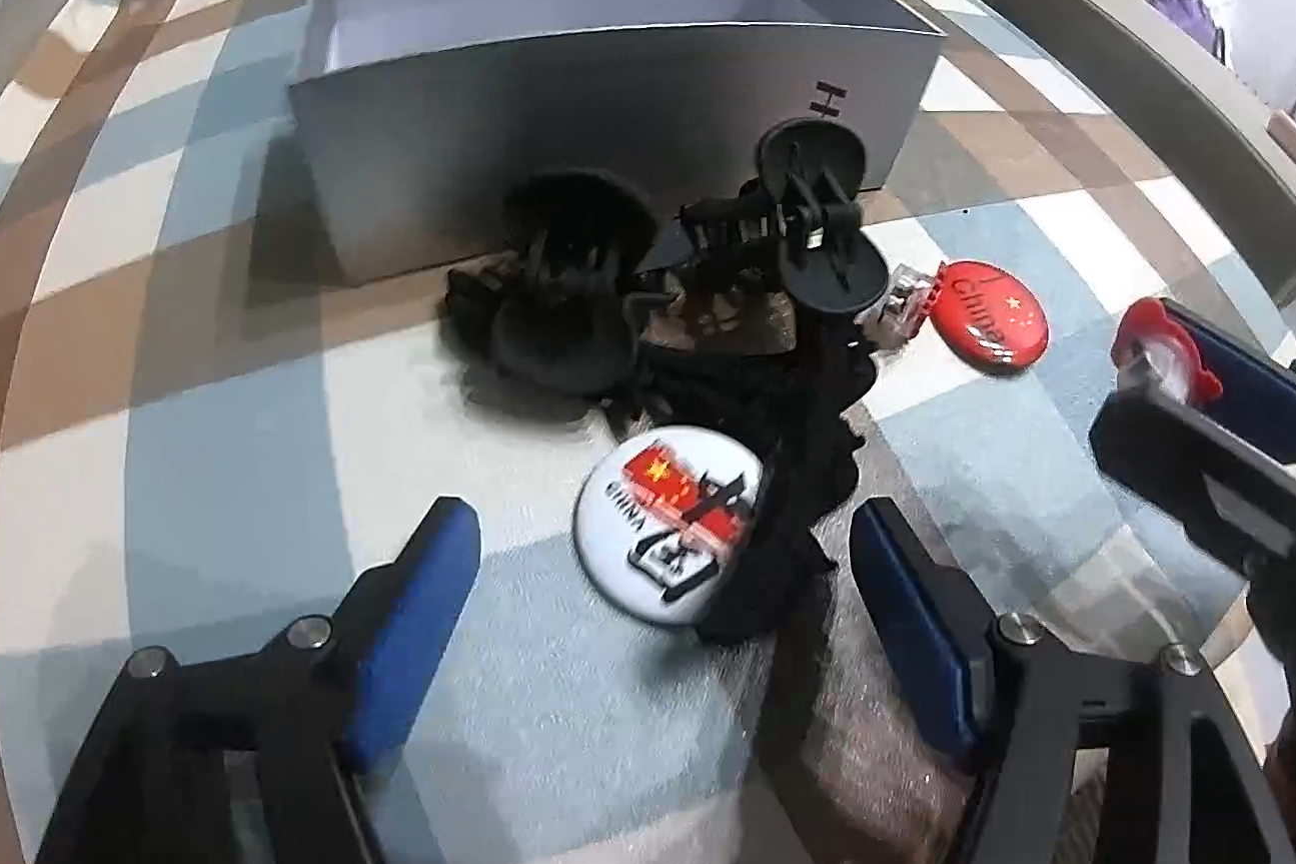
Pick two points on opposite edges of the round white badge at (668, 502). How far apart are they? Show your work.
True size ≈ 4.2 cm
Endpoints: (625, 613), (698, 427)
Size in the image = √((698 − 625)² + (613 − 427)²) = 200 px
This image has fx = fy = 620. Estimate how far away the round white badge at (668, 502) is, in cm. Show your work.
Depth = focal length × true size ÷ size in the image = 620 × 4.2 ÷ 200 = 13.0 cm
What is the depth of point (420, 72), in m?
0.116
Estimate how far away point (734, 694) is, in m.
0.108
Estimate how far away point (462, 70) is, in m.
0.120
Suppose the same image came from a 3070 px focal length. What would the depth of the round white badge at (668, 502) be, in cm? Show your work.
Depth = focal length × true size ÷ size in the image = 3070 × 4.2 ÷ 200 = 64.5 cm
